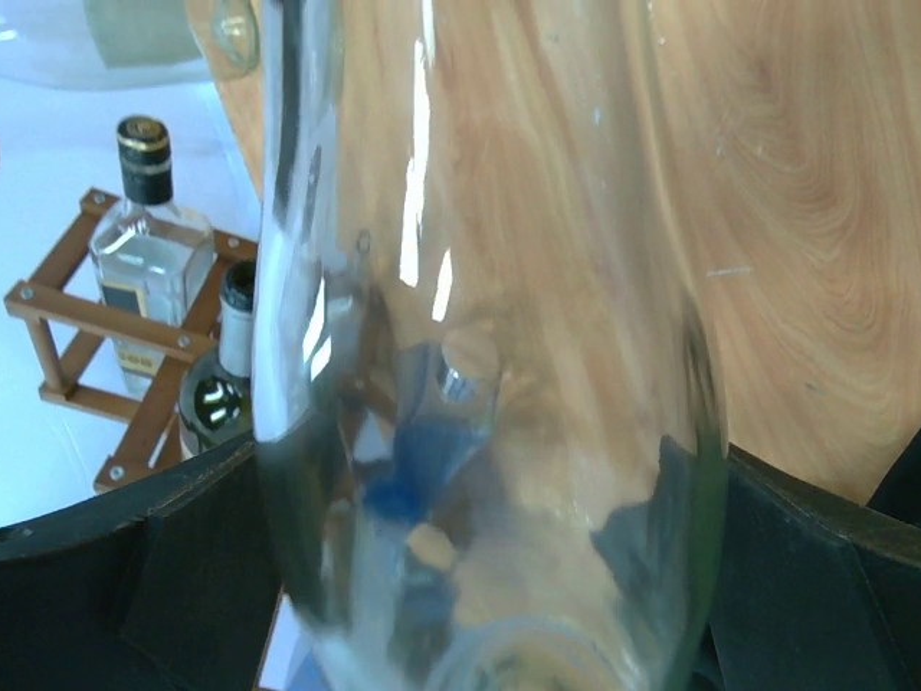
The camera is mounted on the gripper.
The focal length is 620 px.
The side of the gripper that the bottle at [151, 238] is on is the left.
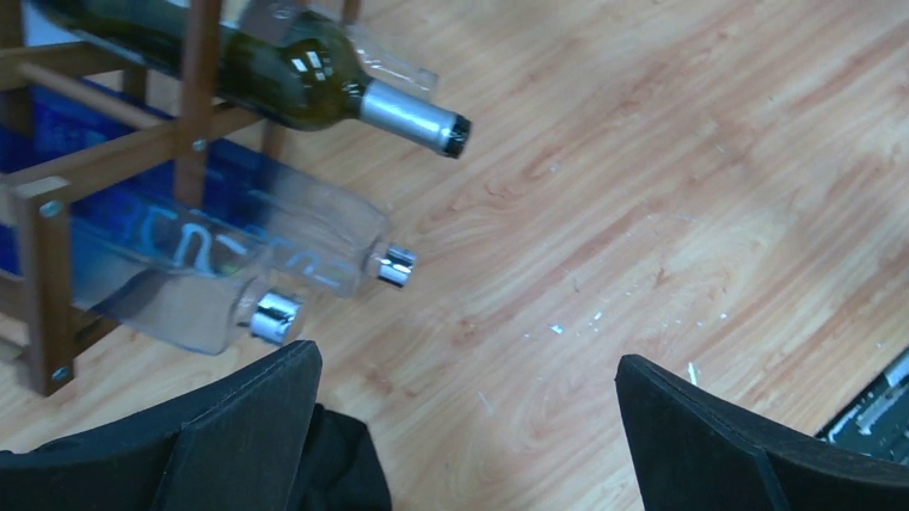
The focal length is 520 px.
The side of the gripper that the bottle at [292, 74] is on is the left.
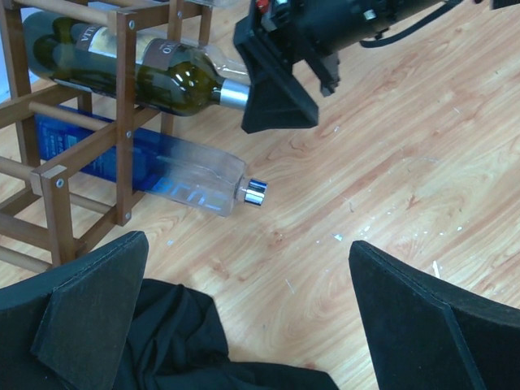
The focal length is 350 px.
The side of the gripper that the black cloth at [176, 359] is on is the left.
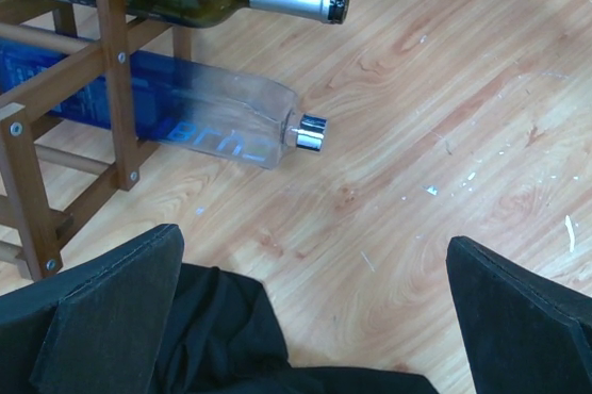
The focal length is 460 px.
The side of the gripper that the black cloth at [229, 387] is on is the left.
